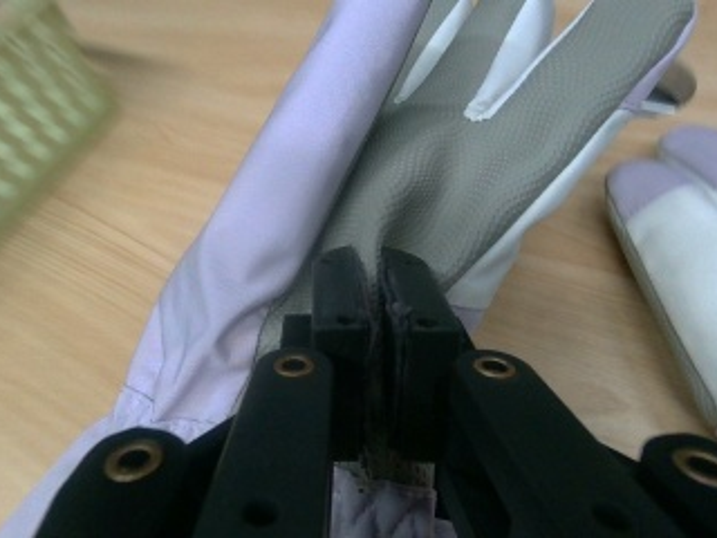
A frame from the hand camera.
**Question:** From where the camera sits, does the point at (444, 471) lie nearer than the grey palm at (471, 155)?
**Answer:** Yes

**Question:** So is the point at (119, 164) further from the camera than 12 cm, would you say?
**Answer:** Yes

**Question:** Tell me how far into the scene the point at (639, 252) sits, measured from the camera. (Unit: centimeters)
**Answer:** 18.0

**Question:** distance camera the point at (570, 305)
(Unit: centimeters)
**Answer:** 19.6

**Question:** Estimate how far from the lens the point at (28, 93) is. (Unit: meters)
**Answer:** 0.248

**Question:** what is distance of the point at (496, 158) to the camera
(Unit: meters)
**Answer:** 0.107

